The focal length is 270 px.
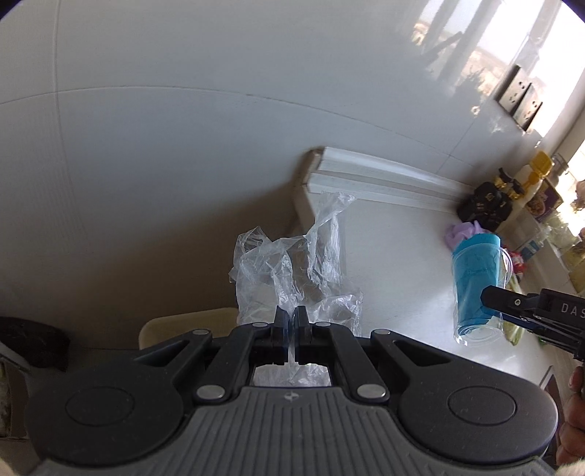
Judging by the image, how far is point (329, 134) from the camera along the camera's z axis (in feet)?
1.06

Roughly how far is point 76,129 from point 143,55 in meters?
0.12

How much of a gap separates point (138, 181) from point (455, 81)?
0.45 meters

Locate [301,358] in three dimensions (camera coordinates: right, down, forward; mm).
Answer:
(4, 41, 98)

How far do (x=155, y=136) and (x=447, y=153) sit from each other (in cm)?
44.7

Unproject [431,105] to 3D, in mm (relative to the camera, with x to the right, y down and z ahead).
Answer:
(201, -203, 308)

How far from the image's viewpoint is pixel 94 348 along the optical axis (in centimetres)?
67.5

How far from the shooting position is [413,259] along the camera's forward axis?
354mm

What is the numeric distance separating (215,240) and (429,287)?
0.33 metres

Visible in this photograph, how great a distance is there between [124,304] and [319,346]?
0.57m

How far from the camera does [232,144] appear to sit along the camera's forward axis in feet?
0.99

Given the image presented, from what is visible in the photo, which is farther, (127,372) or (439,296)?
(439,296)

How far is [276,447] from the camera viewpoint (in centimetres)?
4.2

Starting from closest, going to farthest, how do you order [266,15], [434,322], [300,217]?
[266,15]
[434,322]
[300,217]

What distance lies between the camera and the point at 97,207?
0.30 metres

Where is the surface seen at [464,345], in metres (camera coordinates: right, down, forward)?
(0.229, 0.127, 0.288)

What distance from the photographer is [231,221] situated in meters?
0.40

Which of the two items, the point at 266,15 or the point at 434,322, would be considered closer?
the point at 266,15

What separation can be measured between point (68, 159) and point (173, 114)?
14.7 cm

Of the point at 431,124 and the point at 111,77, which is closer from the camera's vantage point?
the point at 111,77

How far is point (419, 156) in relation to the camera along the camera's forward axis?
0.39 metres

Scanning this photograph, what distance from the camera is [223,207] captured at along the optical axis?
0.38m

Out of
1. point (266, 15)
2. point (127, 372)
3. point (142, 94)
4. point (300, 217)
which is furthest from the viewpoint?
point (300, 217)
